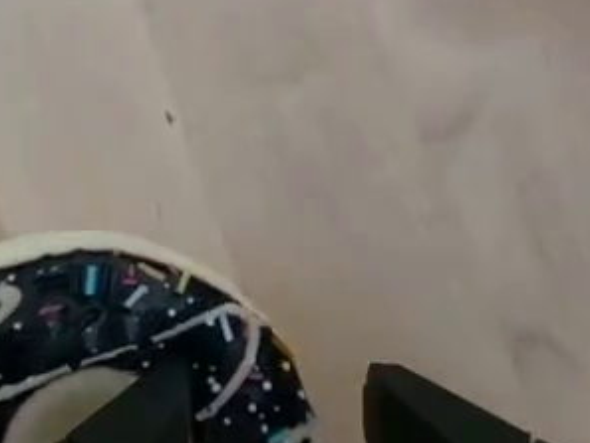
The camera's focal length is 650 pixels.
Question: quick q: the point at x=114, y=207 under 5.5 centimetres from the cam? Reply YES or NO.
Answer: NO

